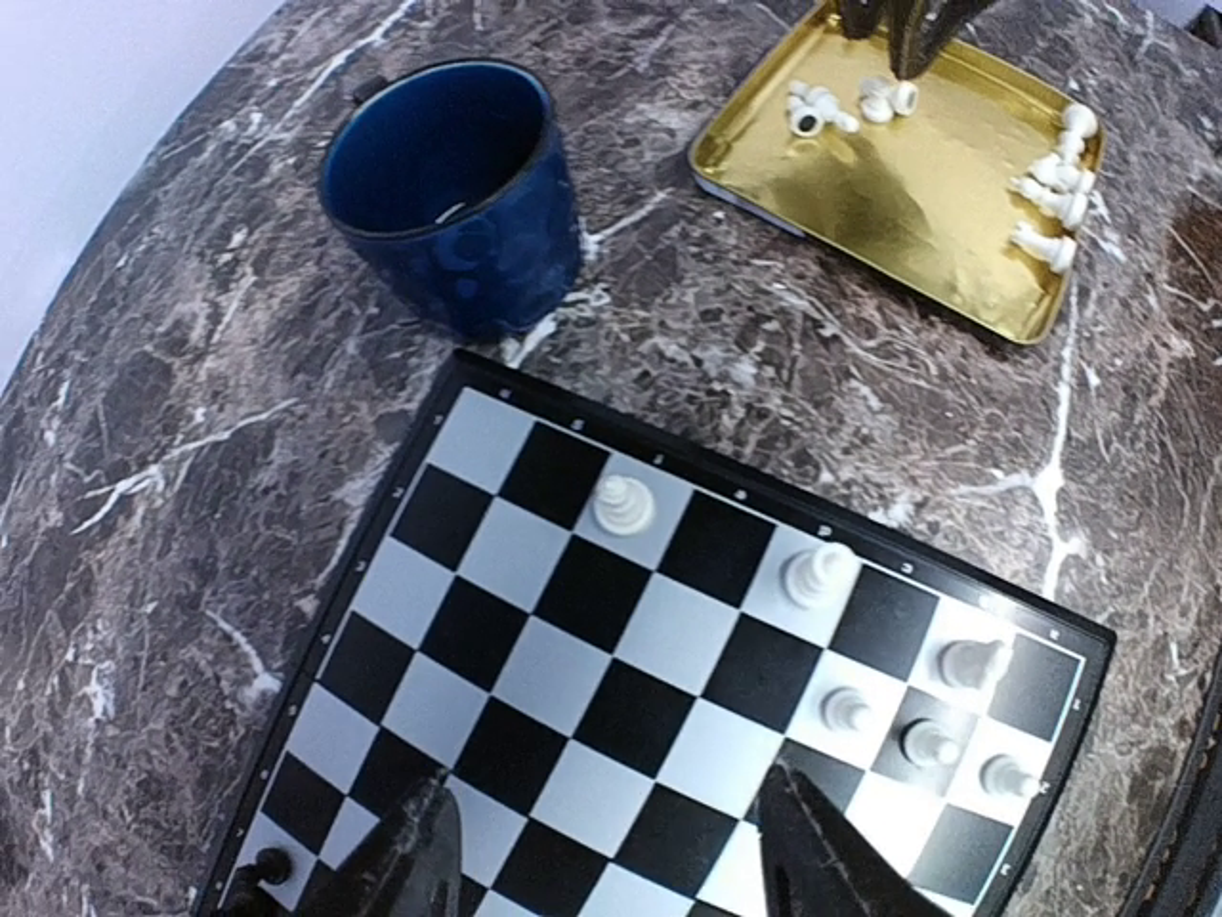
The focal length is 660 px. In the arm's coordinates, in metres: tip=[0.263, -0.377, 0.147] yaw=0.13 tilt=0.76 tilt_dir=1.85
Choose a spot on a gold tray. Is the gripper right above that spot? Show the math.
Gold tray: at (909, 195)
Going straight down, the gripper lands at: (659, 738)
Offset right in the picture ≈ 0.127 m
Offset up in the picture ≈ 0.216 m
Picture right, in the arm's axes = (cos(yaw), sin(yaw)) = (cos(0.13), sin(0.13)) = (0.992, 0.130)
Picture up, in the arm's axes = (-sin(yaw), cos(yaw)) = (-0.130, 0.992)
Move = offset right · picture right + offset up · picture up = 0.127 · (0.992, 0.130) + 0.216 · (-0.130, 0.992) = (0.098, 0.231) m
Target = tip + move = (0.263, -0.377) + (0.098, 0.231) = (0.361, -0.146) m
Length of the move = √(0.098² + 0.231²) = 0.251 m
Lined up (within 0.02 m)? 0.251 ≥ 0.02, so no
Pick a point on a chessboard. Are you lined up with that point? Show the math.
Chessboard: at (587, 619)
Going straight down, the gripper lands at: (659, 738)
Offset right in the picture ≈ -0.023 m
Offset up in the picture ≈ 0.040 m
Picture right, in the arm's axes = (cos(yaw), sin(yaw)) = (cos(0.13), sin(0.13)) = (0.992, 0.130)
Picture up, in the arm's axes = (-sin(yaw), cos(yaw)) = (-0.130, 0.992)
Move = offset right · picture right + offset up · picture up = -0.023 · (0.992, 0.130) + 0.040 · (-0.130, 0.992) = (-0.028, 0.037) m
Target = tip + move = (0.263, -0.377) + (-0.028, 0.037) = (0.235, -0.340) m
Length of the move = √((-0.028)² + 0.037²) = 0.046 m
Lined up (within 0.02 m)? 0.046 ≥ 0.02, so no
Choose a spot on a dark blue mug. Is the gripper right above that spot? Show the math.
Dark blue mug: at (447, 190)
Going straight down, the gripper lands at: (659, 738)
Offset right in the picture ≈ -0.082 m
Offset up in the picture ≈ 0.224 m
Picture right, in the arm's axes = (cos(yaw), sin(yaw)) = (cos(0.13), sin(0.13)) = (0.992, 0.130)
Picture up, in the arm's axes = (-sin(yaw), cos(yaw)) = (-0.130, 0.992)
Move = offset right · picture right + offset up · picture up = -0.082 · (0.992, 0.130) + 0.224 · (-0.130, 0.992) = (-0.110, 0.212) m
Target = tip + move = (0.263, -0.377) + (-0.110, 0.212) = (0.153, -0.165) m
Length of the move = √((-0.110)² + 0.212²) = 0.239 m
Lined up (within 0.02 m)? 0.239 ≥ 0.02, so no
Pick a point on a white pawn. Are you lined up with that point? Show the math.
White pawn: at (1058, 253)
Going straight down, the gripper lands at: (659, 738)
Offset right in the picture ≈ 0.186 m
Offset up in the picture ≈ 0.175 m
Picture right, in the arm's axes = (cos(yaw), sin(yaw)) = (cos(0.13), sin(0.13)) = (0.992, 0.130)
Picture up, in the arm's axes = (-sin(yaw), cos(yaw)) = (-0.130, 0.992)
Move = offset right · picture right + offset up · picture up = 0.186 · (0.992, 0.130) + 0.175 · (-0.130, 0.992) = (0.162, 0.198) m
Target = tip + move = (0.263, -0.377) + (0.162, 0.198) = (0.425, -0.179) m
Length of the move = √(0.162² + 0.198²) = 0.256 m
Lined up (within 0.02 m)? 0.256 ≥ 0.02, so no
